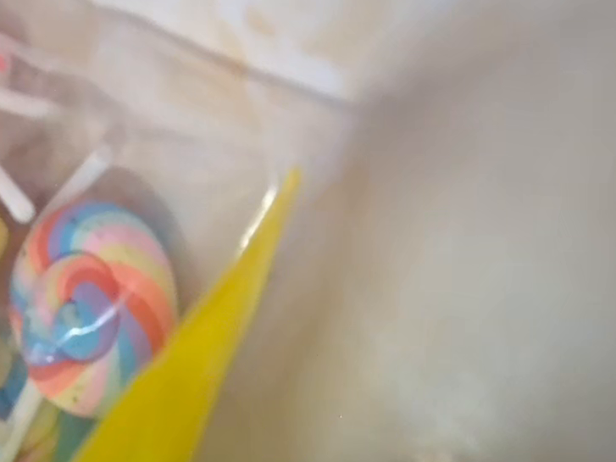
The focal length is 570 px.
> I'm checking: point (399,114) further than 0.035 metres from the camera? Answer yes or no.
yes
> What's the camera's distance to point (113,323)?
around 0.071 metres
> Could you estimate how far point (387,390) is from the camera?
around 0.060 metres
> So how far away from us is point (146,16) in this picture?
around 0.069 metres
